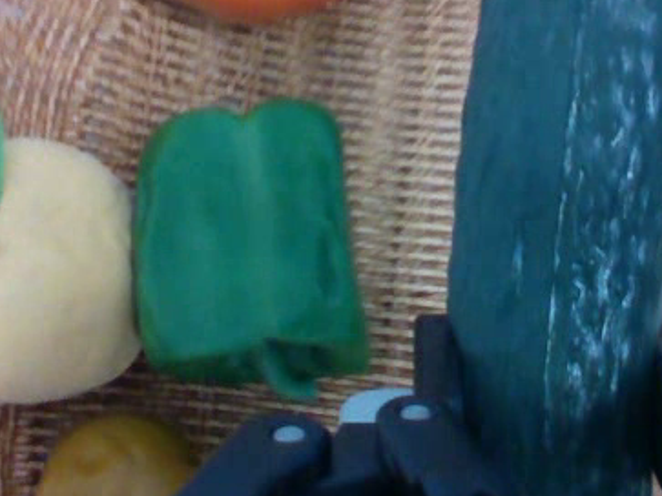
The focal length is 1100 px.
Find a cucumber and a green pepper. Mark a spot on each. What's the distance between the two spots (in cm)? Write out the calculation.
Cucumber: pixel (580, 99), depth ~ 15.2 cm
Green pepper: pixel (245, 278), depth ~ 29.8 cm
Difference in the image plane ~ 6.8 cm
Depth difference = 29.8 - 15.2 = 14.6 cm
Total distance = sqrt(difference in the image plane**2 + depth difference**2) = sqrt(6.8**2 + 14.6**2) = 16.1 cm
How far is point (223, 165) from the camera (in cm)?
30.6
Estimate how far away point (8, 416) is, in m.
0.351
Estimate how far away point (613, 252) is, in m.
0.155
